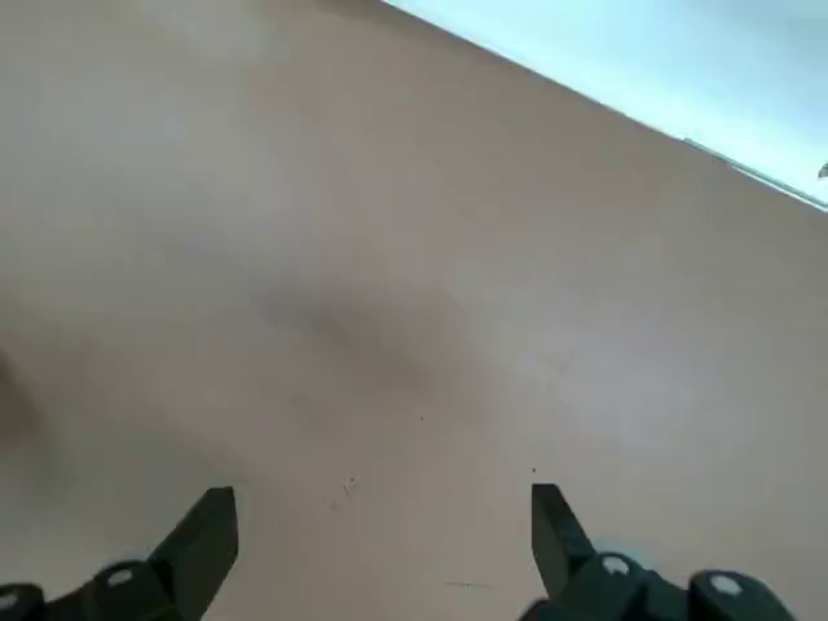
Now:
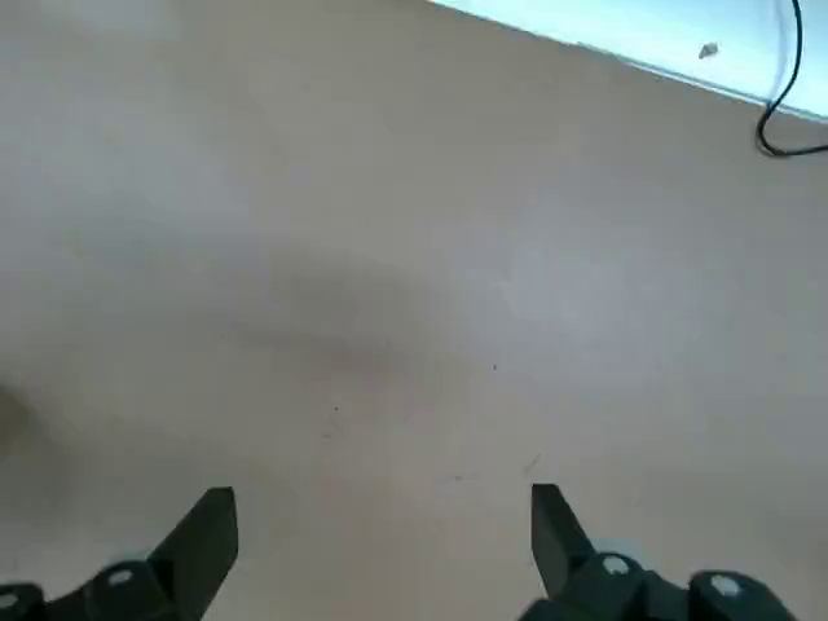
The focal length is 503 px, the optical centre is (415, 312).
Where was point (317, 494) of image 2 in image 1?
[307, 562]
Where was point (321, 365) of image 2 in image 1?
[341, 422]
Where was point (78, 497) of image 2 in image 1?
[57, 506]
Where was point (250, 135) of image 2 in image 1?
[320, 168]
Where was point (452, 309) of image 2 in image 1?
[494, 393]
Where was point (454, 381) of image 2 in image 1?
[481, 471]
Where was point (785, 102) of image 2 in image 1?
out of view
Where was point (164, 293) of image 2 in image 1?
[196, 311]
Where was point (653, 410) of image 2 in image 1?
[700, 554]
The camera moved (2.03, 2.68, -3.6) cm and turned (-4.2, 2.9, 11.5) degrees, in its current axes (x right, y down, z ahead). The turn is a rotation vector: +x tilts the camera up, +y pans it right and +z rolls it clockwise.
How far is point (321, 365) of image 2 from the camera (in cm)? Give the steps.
Same point in image 1: (341, 422)
Lens distortion: small
Without the rotation = (341, 422) rotated by (4.2, -2.9, -11.5) degrees = (336, 400)
Disparity in y = 400 - 365 = 35 px
Pixels from centre = 400 - 312 = 88 px
Depth = (focal length * move down - pixels from centre * move ahead) / disparity = (503 * 2.68 - 88 * (-3.6)) / 35 = (1348.04 - (-316.8)) / 35 = 1664.84 / 35 = 47.6 cm
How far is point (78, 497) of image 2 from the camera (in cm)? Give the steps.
Same point in image 1: (57, 506)
Lens distortion: small
Without the rotation = (57, 506) rotated by (4.2, -2.9, -11.5) degrees = (72, 541)
Disparity in y = 541 - 497 = 44 px
Pixels from centre = 541 - 312 = 229 px
Depth = (focal length * move down - pixels from centre * move ahead) / disparity = (503 * 2.68 - 229 * (-3.6)) / 44 = (1348.04 - (-824.4)) / 44 = 2172.44 / 44 = 49.4 cm
